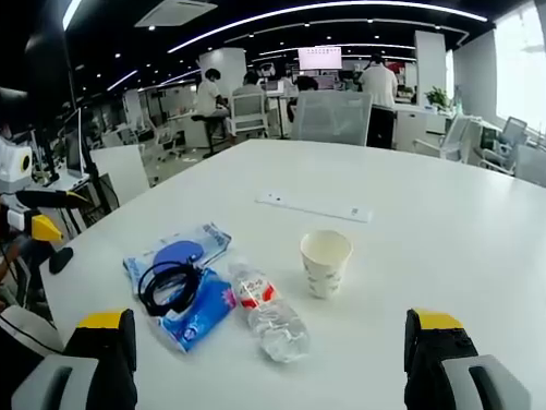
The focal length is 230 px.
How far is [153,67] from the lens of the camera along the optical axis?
447.4 centimetres

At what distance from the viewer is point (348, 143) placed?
1.088 meters

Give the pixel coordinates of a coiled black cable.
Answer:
(169, 281)

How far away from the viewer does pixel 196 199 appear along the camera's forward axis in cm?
70.3

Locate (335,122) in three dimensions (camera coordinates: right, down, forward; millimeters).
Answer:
(326, -429, 1122)

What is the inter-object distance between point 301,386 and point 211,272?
0.700 feet

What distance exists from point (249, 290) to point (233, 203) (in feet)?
1.300

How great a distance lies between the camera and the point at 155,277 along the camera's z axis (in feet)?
1.148

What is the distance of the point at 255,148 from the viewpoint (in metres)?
1.285

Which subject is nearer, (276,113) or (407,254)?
(407,254)

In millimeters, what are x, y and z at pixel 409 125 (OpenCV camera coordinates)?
(1720, -999, 2424)

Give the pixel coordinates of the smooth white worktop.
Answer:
(463, 239)

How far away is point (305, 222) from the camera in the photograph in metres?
0.522

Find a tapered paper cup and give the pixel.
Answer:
[325,260]

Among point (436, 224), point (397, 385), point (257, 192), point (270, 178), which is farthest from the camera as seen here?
point (270, 178)

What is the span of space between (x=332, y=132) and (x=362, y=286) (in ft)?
3.156

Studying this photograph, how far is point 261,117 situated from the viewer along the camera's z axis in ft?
9.803

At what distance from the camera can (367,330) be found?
25.8 cm

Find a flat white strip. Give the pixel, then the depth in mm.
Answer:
(316,206), 586 mm

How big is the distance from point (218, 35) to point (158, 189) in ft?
15.202

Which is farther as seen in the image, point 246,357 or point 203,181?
point 203,181
